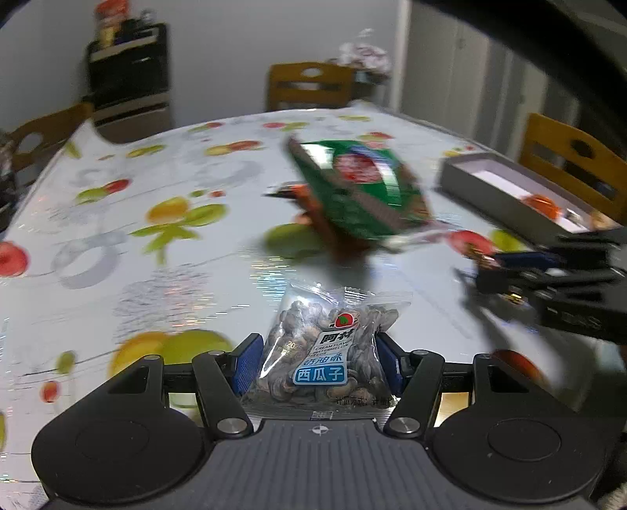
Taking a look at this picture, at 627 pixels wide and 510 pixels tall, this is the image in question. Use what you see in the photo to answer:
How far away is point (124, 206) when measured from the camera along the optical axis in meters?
0.30

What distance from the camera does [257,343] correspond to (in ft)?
0.42

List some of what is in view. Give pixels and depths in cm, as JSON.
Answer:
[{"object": "table", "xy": [117, 274], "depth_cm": 21.2}]

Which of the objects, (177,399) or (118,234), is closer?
(177,399)

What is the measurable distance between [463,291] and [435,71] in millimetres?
2746

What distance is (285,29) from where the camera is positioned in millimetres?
1123

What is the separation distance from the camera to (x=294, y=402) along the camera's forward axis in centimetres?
12.1

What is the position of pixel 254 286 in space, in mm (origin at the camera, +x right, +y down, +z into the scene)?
(-49, 14, 212)

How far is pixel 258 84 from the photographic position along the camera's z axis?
1282 millimetres

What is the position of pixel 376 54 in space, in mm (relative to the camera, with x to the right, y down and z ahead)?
(283, -1091, 1197)

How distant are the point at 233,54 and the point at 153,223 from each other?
133.2 centimetres

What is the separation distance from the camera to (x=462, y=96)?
6.565 feet

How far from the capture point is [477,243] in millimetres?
272

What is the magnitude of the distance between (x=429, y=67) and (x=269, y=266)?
2.83m

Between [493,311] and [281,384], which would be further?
[493,311]

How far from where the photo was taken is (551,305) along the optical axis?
120 millimetres

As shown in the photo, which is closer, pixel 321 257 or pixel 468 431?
pixel 468 431

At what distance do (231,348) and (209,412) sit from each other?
0.358ft
